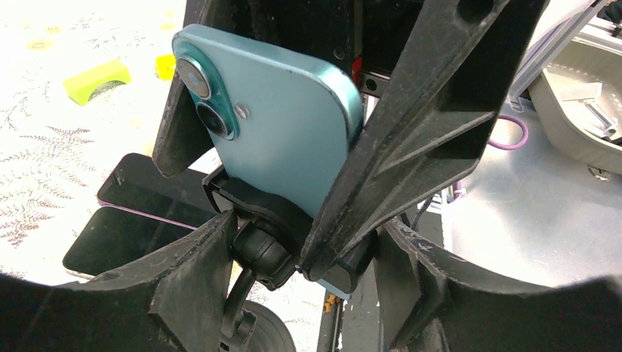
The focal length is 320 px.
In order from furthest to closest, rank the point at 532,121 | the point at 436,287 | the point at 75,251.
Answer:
the point at 532,121 > the point at 75,251 > the point at 436,287

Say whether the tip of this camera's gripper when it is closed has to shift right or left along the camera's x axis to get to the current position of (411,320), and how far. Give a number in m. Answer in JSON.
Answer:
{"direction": "right", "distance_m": 0.030}

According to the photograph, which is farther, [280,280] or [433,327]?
[280,280]

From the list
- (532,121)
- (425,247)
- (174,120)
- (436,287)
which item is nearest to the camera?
(436,287)

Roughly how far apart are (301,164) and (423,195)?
4.4cm

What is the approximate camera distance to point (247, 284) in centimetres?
12.0

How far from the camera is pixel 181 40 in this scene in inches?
3.73

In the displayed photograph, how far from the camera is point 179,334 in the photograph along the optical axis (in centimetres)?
7.4

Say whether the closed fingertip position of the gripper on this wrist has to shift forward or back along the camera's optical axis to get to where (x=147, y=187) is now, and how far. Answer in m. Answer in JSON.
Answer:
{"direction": "forward", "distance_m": 0.198}

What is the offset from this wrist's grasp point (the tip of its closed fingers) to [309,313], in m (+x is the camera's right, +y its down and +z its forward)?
(-0.001, 0.116, 0.166)

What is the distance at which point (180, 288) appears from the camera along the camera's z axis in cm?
7.5

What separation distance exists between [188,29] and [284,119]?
0.133ft

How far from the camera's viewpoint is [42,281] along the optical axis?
281mm

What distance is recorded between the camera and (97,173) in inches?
13.96

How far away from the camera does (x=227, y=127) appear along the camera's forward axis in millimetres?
107

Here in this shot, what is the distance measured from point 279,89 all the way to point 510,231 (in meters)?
0.457

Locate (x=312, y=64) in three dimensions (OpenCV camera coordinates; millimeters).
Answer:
(0, -28, 76)

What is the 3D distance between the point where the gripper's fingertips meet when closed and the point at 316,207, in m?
0.040

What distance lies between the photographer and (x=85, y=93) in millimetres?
399

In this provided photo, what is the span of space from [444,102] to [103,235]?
13.18 inches

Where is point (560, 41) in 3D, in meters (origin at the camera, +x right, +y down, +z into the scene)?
(0.427, -0.238, 0.539)

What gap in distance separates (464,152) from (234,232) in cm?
9.4

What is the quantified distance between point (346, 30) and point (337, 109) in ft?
0.202

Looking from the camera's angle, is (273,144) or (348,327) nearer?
(273,144)

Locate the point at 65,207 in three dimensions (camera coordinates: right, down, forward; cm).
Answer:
(-25.7, 2.9, 32.5)

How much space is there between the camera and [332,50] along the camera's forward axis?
0.428ft

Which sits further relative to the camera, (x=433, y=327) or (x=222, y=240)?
(x=222, y=240)
